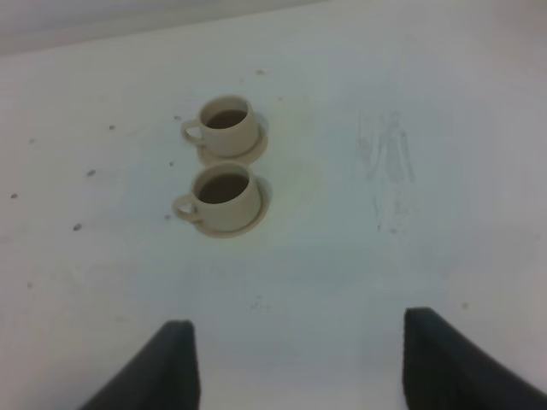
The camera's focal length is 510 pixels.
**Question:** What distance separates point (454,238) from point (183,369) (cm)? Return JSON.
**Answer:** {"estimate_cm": 35.7}

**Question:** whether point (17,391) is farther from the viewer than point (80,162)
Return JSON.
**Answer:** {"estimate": false}

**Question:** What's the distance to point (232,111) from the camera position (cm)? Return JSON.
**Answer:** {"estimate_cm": 52.3}

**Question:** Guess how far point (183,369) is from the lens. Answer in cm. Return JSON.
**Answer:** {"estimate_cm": 10.4}

